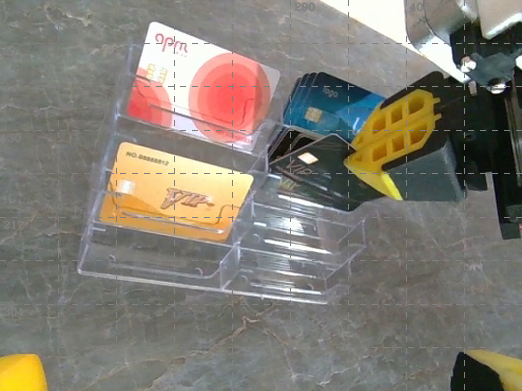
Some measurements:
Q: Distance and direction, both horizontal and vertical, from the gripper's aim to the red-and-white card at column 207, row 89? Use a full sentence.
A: For a straight-on approach to the red-and-white card at column 207, row 89, shift the end effector 2 centimeters to the left and 3 centimeters up.
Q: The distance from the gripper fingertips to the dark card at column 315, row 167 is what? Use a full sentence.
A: The gap between the jaw tips and the dark card at column 315, row 167 is about 20 centimeters.
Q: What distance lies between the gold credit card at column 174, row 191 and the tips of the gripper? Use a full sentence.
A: The gap between the jaw tips and the gold credit card at column 174, row 191 is about 18 centimeters.
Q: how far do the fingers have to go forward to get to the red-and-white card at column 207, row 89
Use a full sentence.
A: Counting only the direction the gripper points, the red-and-white card at column 207, row 89 is ahead of the jaw tips by 19 centimeters.
